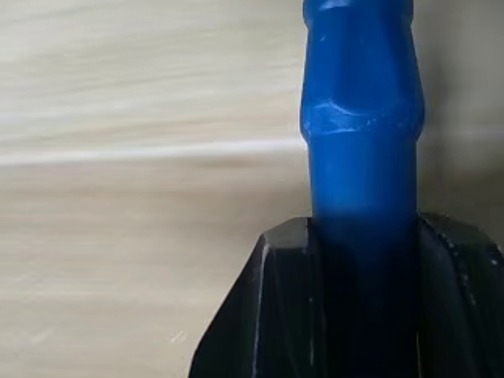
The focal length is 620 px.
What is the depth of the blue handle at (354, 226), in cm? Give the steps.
Physical size ≈ 1.5 cm
Endpoints: (316, 227), (416, 225)
Size in pixels = sqrt((416 - 316)^2 + (227 - 225)^2) = 100 px
Distance = focal length * physical size / size in pixels = 620 * 1.5 / 100 = 9.3 cm
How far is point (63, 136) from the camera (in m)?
0.14
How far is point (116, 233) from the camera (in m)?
0.13
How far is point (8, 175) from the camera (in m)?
0.14
